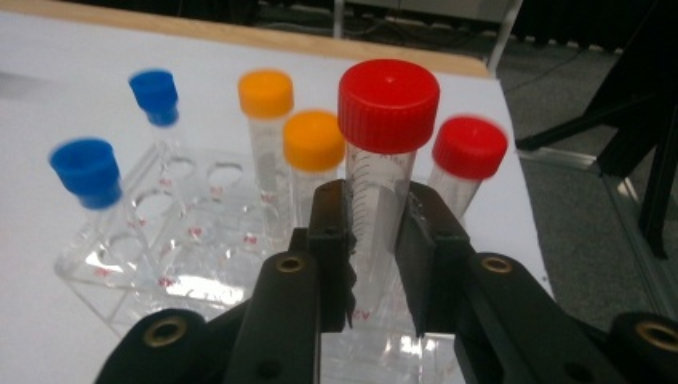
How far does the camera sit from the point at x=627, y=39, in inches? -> 71.4
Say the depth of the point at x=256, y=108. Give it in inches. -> 5.0
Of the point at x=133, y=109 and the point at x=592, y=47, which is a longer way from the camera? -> point at x=592, y=47
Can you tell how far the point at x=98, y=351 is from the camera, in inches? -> 6.9
